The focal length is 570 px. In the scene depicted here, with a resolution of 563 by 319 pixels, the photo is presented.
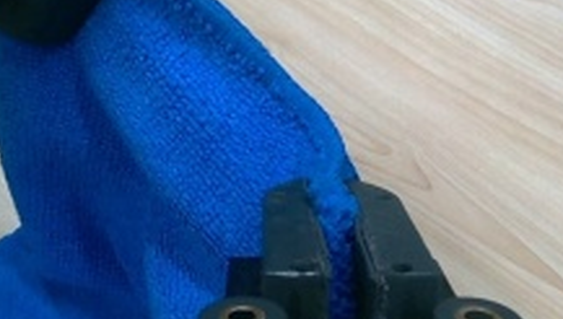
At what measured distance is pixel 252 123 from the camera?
100 millimetres

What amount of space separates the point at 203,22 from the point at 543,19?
11.71 inches

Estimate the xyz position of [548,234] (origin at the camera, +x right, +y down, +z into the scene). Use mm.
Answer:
(117, 33, 245)

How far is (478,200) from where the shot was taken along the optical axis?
0.253 meters

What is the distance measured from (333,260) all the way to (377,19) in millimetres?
262

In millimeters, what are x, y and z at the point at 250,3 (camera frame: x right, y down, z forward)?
(-18, -88, 325)

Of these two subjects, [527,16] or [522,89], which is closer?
[522,89]

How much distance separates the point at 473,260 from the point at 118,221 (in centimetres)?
15.8

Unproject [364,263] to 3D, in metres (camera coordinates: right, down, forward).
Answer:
(0.012, 0.015, 0.079)

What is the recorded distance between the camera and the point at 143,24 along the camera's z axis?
0.342 ft

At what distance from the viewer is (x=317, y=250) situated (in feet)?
0.258

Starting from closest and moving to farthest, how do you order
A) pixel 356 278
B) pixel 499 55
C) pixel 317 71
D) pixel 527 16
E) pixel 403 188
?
pixel 356 278 < pixel 403 188 < pixel 317 71 < pixel 499 55 < pixel 527 16

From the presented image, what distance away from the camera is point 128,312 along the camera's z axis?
18.9cm

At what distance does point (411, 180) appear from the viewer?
0.257 m

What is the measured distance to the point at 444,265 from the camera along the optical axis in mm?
231

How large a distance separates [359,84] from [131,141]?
0.200 metres

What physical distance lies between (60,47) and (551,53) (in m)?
0.281

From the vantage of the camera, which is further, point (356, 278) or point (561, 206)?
point (561, 206)

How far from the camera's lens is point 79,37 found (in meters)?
0.127

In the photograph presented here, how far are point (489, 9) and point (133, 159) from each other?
0.289 meters

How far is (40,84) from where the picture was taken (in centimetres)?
13.5

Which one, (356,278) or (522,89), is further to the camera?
(522,89)

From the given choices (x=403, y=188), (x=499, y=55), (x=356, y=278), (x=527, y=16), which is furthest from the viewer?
(x=527, y=16)
